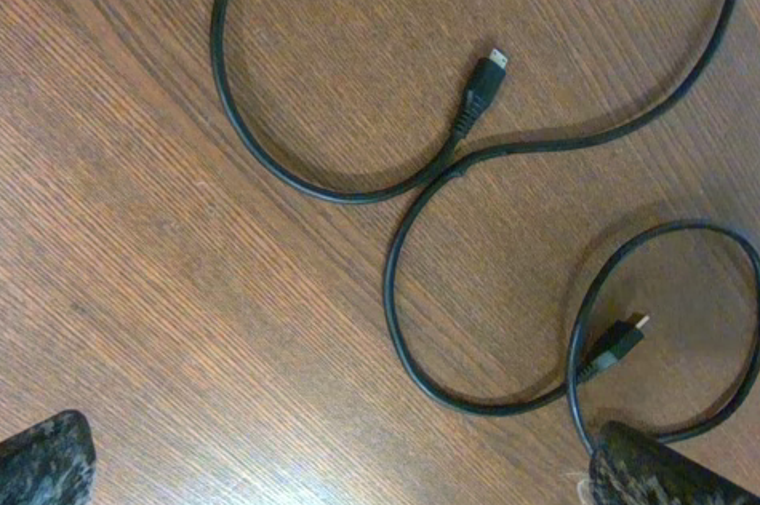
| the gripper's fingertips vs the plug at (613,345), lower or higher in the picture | lower |
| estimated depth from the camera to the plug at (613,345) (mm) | 297 |
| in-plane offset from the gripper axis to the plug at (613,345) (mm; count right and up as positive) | 150, -102 |
